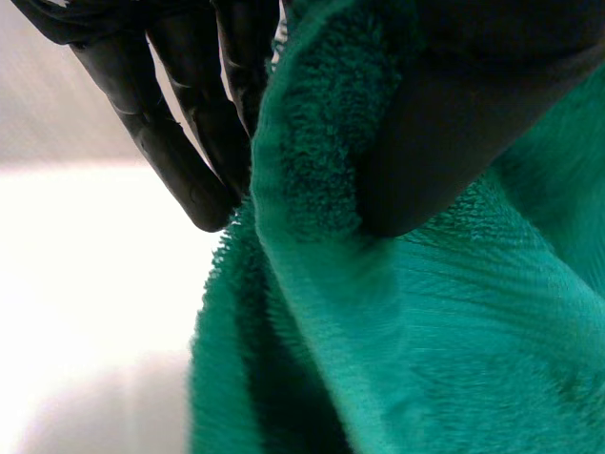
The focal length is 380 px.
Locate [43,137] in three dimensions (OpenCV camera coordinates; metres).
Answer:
(-0.363, -0.125, 0.520)

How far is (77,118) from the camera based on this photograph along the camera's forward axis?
1.741 feet

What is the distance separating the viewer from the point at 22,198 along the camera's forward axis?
0.454m

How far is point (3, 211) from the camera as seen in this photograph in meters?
0.424

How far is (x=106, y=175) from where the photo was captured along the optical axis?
1.779 feet

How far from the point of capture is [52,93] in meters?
0.506

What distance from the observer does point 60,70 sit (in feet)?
1.639

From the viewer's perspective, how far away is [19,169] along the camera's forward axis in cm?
51.9

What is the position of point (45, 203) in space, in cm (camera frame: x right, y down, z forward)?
(-31.4, -2.9, 45.3)

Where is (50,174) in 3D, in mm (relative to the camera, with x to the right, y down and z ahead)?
(-356, -75, 524)

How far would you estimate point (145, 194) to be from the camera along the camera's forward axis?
1.665ft

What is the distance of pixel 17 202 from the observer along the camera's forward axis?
0.445 meters
